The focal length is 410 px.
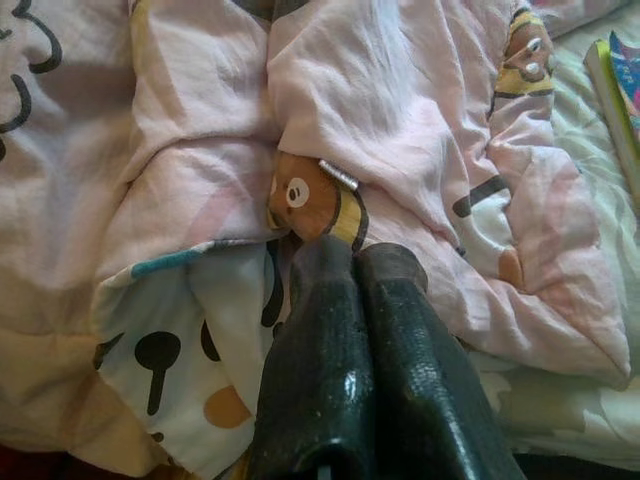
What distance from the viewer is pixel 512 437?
0.246 m

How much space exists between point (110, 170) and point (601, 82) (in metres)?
0.356

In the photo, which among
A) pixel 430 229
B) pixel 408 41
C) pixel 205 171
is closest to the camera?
pixel 205 171

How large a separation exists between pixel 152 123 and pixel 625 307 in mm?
268

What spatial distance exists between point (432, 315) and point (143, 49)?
0.185 metres

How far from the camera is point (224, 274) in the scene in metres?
0.182

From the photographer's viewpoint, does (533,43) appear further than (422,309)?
Yes

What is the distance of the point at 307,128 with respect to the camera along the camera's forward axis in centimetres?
17.8

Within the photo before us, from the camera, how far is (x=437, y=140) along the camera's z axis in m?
0.216

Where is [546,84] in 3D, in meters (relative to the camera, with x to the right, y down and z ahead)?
(0.158, -0.106, 0.276)

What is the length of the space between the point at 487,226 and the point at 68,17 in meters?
0.259

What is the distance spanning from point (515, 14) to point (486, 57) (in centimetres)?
4.3

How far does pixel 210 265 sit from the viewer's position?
0.178m

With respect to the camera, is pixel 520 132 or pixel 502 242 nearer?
pixel 502 242

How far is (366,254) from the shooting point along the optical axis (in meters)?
0.097

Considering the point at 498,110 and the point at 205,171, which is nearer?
the point at 205,171

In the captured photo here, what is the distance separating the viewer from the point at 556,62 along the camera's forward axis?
0.321m

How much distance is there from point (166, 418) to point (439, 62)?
25.9cm

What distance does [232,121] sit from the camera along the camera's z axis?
0.580ft

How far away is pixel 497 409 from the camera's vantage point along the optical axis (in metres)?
0.229

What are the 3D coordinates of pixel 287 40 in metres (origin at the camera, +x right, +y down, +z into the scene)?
(-0.015, -0.095, 0.193)

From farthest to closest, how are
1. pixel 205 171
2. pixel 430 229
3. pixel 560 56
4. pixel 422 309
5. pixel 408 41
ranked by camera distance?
pixel 560 56, pixel 408 41, pixel 430 229, pixel 205 171, pixel 422 309

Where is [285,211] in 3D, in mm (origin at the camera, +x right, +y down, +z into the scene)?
(-15, -12, 185)
